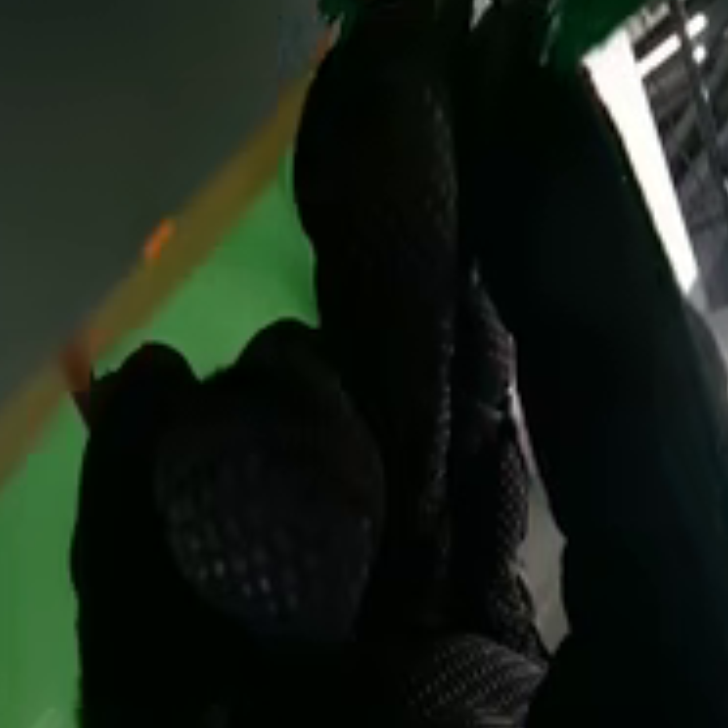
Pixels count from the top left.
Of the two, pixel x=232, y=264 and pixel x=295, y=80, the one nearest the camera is pixel x=295, y=80.
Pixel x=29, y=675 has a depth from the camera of 1099 millimeters.
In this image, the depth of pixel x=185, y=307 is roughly 1206 millimeters.
